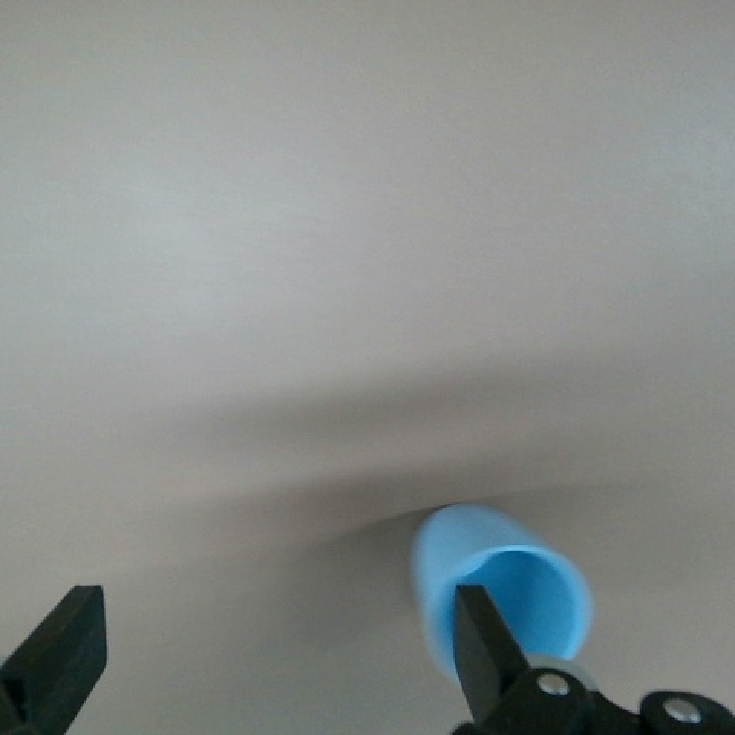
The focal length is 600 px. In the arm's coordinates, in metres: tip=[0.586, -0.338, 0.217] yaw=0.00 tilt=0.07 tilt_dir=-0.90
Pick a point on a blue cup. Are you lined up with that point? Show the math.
Blue cup: pixel (469, 544)
Going straight down, the gripper lands at: (288, 424)
Error right in the image ≈ 0.098 m
Error up in the image ≈ -0.056 m
Image right, in the arm's axes = (cos(yaw), sin(yaw)) = (cos(0.00), sin(0.00)) = (1.000, 0.000)
Image up, in the arm's axes = (-sin(yaw), cos(yaw)) = (0.000, 1.000)
Move = error right × image right + error up × image up = 0.098 × (1.000, 0.000) + (-0.056) × (0.000, 1.000) = (0.098, -0.056) m
Target = tip + move = (0.586, -0.338) + (0.098, -0.056) = (0.684, -0.394) m
Distance to move = √(0.098² + (-0.056)²) = 0.113 m
Lined up (within 0.02 m)? 0.113 ≥ 0.02, so no
